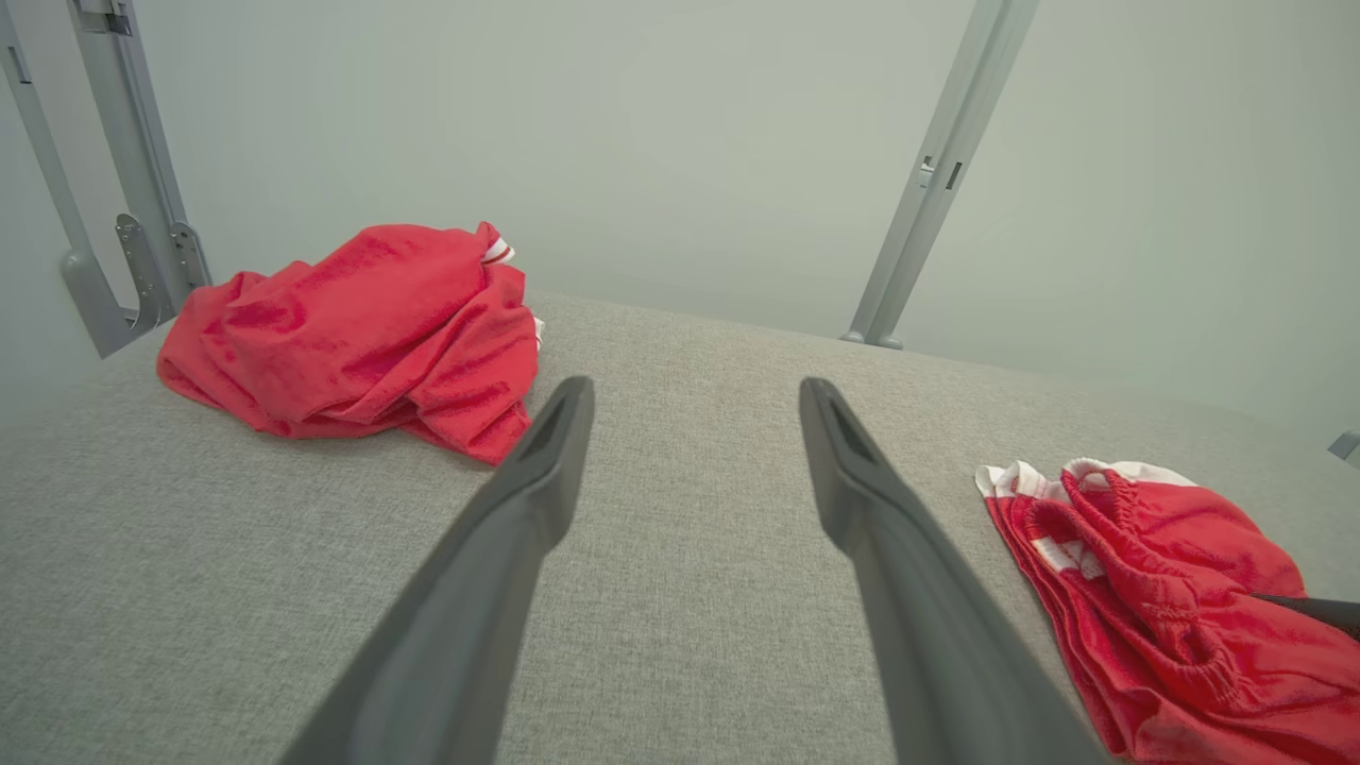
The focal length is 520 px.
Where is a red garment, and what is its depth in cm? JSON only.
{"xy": [352, 346], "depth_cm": 23.3}
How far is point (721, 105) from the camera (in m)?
0.623
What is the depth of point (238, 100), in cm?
61.0
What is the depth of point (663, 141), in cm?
64.6
